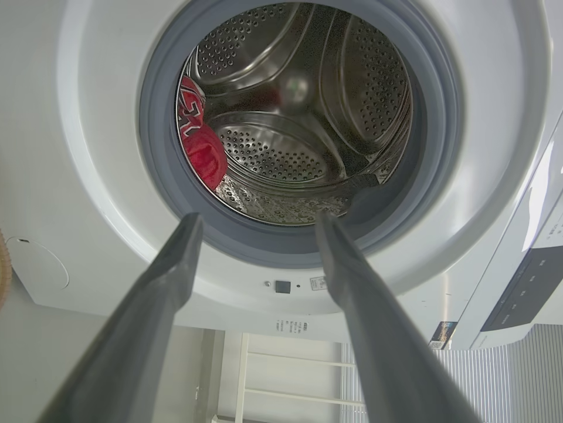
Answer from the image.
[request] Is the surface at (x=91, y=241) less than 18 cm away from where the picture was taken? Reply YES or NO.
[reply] NO
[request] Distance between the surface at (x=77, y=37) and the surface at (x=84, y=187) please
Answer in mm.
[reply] 171 mm
